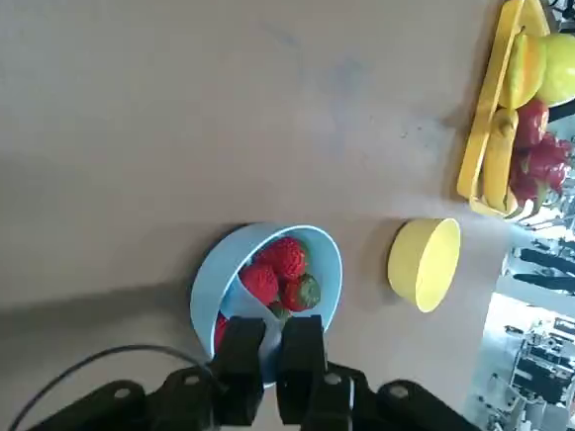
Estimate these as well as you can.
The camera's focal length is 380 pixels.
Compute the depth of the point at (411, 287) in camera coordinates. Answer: It's 16.8 inches away.
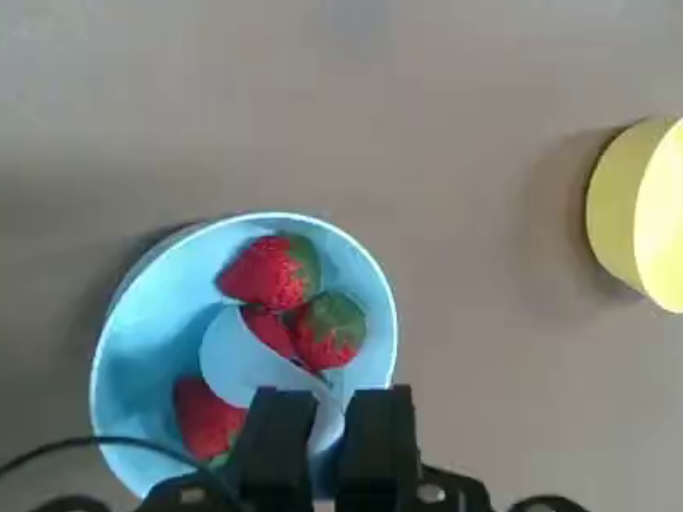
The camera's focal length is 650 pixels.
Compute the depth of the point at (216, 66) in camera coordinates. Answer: It's 10.2 inches away.
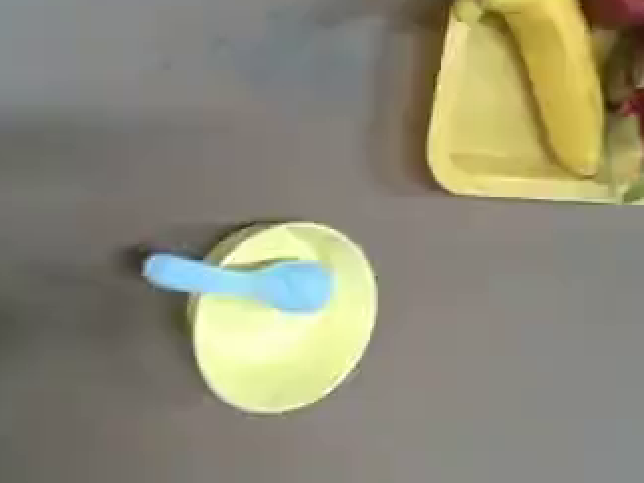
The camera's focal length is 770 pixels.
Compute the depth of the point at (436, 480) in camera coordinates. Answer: It's 24.1 inches away.
